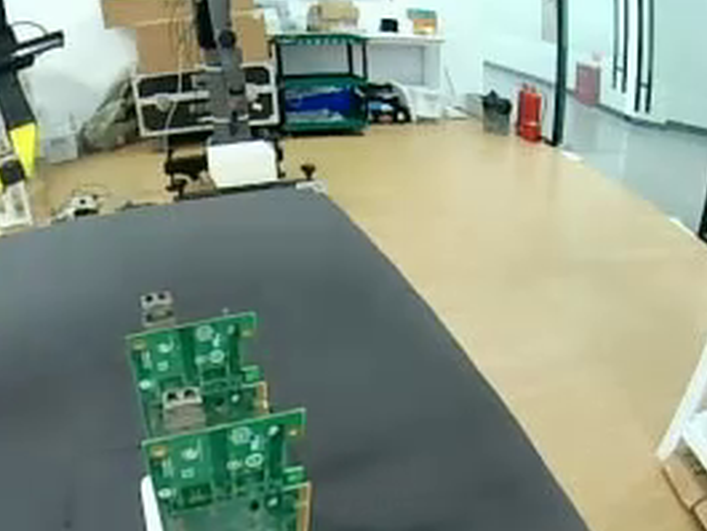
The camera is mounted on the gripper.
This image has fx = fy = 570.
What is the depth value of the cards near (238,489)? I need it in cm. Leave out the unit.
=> 21.9
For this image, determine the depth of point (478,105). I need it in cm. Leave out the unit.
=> 465.4
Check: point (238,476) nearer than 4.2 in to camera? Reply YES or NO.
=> NO.
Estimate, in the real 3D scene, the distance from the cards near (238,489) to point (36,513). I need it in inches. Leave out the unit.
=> 7.9
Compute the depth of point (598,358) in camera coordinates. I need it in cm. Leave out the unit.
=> 179.0
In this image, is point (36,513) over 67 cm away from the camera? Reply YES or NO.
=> NO.
